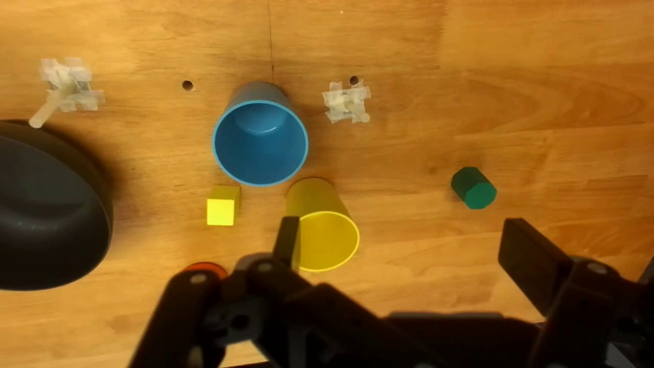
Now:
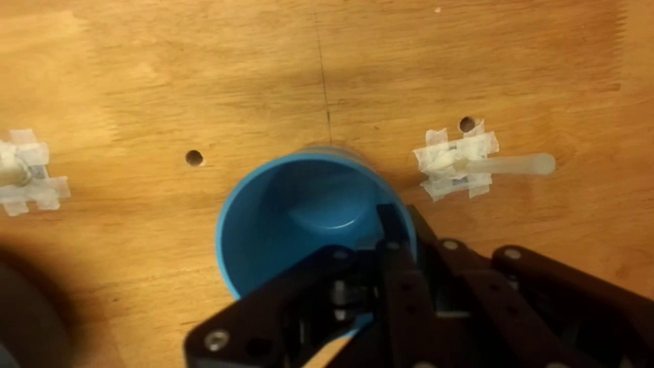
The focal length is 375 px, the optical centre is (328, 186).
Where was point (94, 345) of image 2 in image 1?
[118, 196]
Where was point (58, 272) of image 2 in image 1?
[95, 149]
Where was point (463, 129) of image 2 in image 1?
[351, 83]
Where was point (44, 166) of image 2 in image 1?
[88, 82]
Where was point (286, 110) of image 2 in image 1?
[247, 62]
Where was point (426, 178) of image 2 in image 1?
[328, 109]
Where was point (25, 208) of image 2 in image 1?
[74, 108]
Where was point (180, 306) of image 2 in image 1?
[175, 175]
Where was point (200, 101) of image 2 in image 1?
[193, 51]
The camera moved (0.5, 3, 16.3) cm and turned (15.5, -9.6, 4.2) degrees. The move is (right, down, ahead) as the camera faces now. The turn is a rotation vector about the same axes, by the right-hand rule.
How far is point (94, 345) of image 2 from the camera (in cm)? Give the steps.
Same point in image 1: (118, 196)
Lens distortion: small
Without the rotation = (118, 196) rotated by (-15.5, 9.6, -4.2) degrees = (191, 309)
Shift in x = 191 - 94 = 97 px
Pixels from centre = 191 - 328 = -137 px
Depth = (focal length * move right - pixels from centre * move ahead) / shift = (375 * 0.5 - (-137) * 16.3) / 97 = (187.5 - (-2233.1)) / 97 = 2420.6 / 97 = 25.0 cm
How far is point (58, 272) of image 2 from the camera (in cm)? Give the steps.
Same point in image 1: (95, 149)
Lens distortion: small
Without the rotation = (95, 149) rotated by (-15.5, 9.6, -4.2) degrees = (174, 264)
Shift in x = 174 - 58 = 116 px
Pixels from centre = 174 - 328 = -154 px
Depth = (focal length * move right - pixels from centre * move ahead) / shift = (375 * 0.5 - (-154) * 16.3) / 116 = (187.5 - (-2510.2)) / 116 = 2697.7 / 116 = 23.3 cm
